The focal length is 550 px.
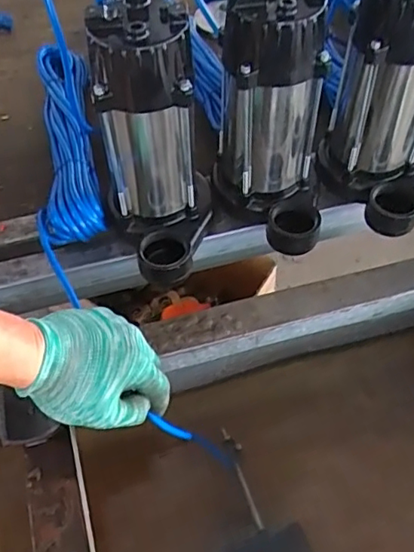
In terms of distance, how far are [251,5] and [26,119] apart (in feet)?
1.36

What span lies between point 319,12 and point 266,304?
0.908 feet

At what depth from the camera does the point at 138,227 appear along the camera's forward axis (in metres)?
0.61

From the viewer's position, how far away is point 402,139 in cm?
61.7

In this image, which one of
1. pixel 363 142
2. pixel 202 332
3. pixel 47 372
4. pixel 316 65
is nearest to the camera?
pixel 47 372

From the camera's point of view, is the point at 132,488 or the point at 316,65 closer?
the point at 316,65

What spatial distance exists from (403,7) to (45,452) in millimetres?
505

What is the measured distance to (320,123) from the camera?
0.71 m

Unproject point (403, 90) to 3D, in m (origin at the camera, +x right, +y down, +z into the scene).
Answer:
(0.201, -0.191, 0.576)

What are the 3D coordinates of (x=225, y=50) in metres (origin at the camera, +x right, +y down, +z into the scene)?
(0.018, -0.213, 0.527)

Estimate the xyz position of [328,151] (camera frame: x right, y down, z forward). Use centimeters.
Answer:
(14.9, -15.3, 68.3)

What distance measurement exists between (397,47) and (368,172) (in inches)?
5.87

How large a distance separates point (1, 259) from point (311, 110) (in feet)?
1.23

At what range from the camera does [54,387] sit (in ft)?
1.45

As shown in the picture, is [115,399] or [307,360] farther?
[307,360]

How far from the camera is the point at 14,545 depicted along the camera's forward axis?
54.6cm

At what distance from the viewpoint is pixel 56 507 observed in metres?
0.45

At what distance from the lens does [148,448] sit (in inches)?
25.99

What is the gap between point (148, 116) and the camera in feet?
1.65

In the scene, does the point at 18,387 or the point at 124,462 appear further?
the point at 124,462

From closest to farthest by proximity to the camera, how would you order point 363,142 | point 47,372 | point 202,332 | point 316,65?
point 47,372 < point 316,65 < point 202,332 < point 363,142

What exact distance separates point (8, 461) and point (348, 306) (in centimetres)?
40.0

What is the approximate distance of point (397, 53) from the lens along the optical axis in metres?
0.53
